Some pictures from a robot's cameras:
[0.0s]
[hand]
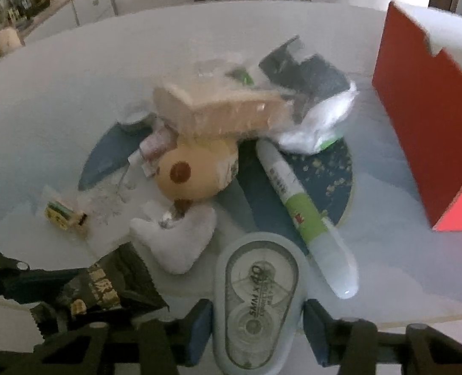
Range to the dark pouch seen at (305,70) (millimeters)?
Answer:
About 247 mm.
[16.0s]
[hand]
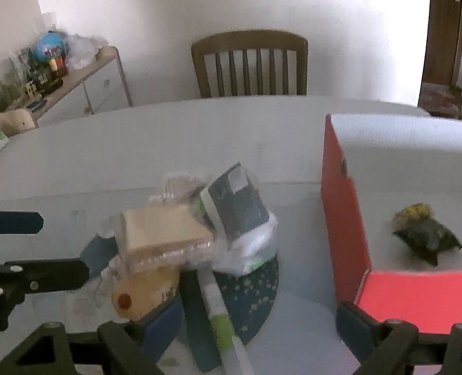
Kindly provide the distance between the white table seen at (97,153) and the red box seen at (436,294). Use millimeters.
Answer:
About 566 mm.
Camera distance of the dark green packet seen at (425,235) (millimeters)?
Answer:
About 262 mm.
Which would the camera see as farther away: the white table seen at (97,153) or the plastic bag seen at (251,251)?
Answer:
The white table.
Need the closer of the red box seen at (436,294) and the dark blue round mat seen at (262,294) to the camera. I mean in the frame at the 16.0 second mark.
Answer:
The red box.
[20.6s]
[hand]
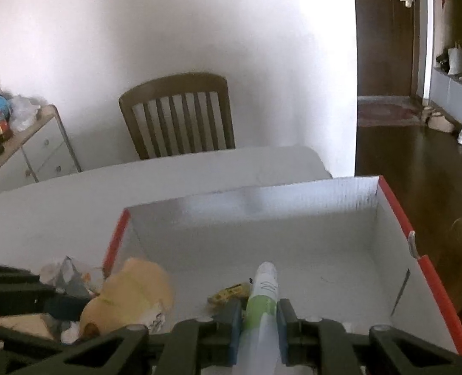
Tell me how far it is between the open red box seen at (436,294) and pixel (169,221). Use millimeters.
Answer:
About 267 mm.
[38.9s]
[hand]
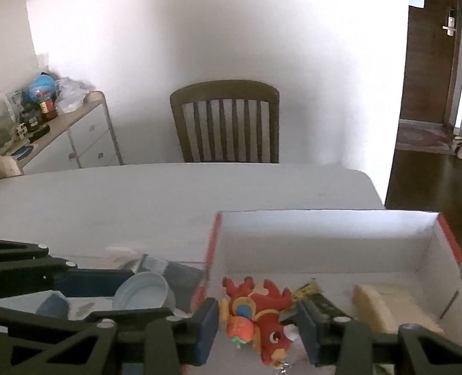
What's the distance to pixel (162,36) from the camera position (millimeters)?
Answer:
About 1160 mm.
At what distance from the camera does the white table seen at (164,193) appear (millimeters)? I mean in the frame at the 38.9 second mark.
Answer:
About 624 mm.
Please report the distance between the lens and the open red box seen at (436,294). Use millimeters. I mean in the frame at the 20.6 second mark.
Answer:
About 180 mm.
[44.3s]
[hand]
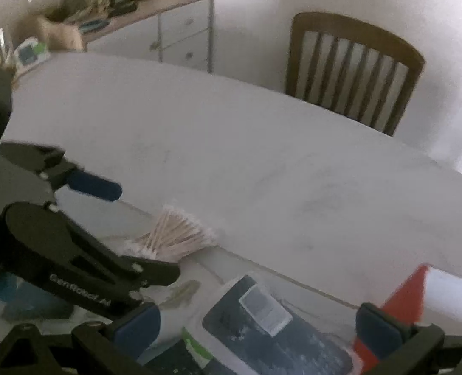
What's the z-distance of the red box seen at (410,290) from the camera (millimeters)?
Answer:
About 156 mm.
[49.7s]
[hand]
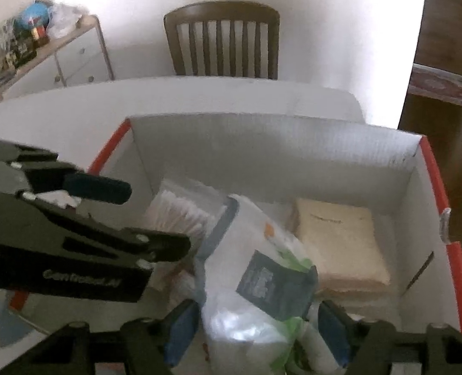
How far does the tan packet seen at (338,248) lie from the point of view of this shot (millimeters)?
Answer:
About 234 mm.
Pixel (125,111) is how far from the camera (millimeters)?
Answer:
About 530 mm.
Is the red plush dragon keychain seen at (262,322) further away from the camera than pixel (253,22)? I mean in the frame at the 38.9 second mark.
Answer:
No.
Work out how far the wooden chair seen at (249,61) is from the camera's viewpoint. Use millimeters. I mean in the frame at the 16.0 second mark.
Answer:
About 1204 mm.
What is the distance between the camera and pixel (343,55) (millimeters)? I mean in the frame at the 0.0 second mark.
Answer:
About 376 mm.
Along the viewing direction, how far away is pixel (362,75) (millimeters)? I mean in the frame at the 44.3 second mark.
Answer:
About 957 mm.
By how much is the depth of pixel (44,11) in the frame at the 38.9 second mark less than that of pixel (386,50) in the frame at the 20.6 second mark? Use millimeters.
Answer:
1331 mm.
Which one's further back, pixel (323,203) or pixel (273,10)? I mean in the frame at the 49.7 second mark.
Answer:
Pixel (273,10).
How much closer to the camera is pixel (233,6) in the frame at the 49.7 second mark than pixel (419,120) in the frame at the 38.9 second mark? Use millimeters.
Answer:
1626 mm.
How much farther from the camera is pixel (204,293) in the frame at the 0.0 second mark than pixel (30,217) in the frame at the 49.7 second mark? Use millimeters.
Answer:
84 mm.
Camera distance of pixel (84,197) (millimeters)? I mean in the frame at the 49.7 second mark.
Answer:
About 206 mm.
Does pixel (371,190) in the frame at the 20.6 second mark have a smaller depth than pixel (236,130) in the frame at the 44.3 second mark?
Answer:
Yes.
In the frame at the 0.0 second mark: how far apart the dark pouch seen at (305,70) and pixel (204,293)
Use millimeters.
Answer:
About 191 mm.
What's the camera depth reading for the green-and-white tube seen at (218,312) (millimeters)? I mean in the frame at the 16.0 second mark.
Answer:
About 256 mm.
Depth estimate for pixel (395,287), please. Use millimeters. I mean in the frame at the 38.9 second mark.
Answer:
About 363 mm.
